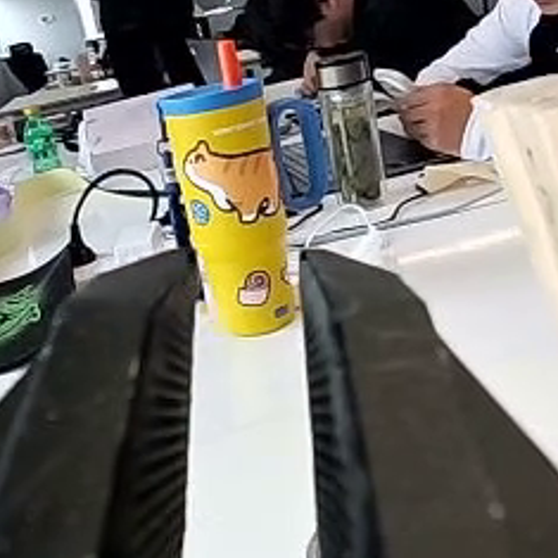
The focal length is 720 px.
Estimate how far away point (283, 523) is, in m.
0.377
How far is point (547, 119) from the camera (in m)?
0.117
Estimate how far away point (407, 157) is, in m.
1.033
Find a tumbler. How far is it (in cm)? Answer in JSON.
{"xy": [236, 198], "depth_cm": 56.2}
